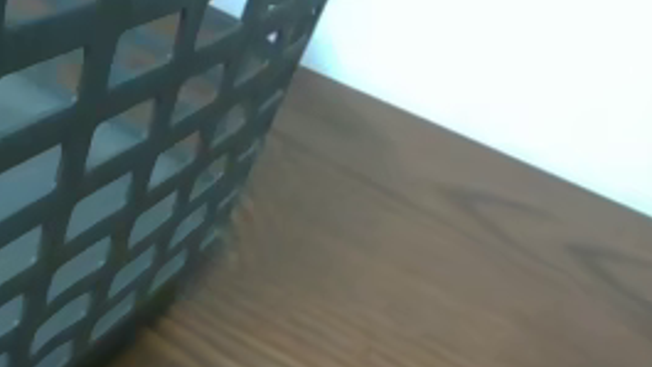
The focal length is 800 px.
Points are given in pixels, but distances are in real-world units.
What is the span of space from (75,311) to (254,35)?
0.098 meters

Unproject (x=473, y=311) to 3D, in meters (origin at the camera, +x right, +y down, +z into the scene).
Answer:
(0.076, 0.068, 0.430)

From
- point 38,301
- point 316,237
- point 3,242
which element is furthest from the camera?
point 316,237

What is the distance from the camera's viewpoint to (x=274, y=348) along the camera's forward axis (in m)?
0.354

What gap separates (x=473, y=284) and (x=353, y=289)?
7.9 centimetres

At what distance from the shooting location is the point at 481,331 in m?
0.417

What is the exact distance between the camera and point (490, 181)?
1.867 ft

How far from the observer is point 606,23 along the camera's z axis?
559 millimetres

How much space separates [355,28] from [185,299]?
30.7 cm

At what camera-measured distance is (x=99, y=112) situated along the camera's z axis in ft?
0.558

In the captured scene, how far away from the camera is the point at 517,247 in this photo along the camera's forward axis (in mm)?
504

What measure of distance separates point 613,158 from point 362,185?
0.200m

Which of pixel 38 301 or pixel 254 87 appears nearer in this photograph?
pixel 38 301

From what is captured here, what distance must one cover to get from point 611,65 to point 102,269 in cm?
43.8

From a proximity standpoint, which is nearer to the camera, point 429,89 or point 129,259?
point 129,259

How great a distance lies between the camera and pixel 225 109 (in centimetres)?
24.2

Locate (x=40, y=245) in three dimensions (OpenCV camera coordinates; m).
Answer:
(-0.066, 0.014, 0.179)

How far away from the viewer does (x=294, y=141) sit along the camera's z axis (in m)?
0.525

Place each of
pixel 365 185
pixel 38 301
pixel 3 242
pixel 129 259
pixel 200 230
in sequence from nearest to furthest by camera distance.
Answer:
pixel 3 242
pixel 38 301
pixel 129 259
pixel 200 230
pixel 365 185

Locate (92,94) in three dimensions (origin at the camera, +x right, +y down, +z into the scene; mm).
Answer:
(-49, -18, 164)

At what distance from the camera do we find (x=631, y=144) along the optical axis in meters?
0.587

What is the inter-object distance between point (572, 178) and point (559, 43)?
9.9 centimetres

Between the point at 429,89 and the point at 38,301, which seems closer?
the point at 38,301
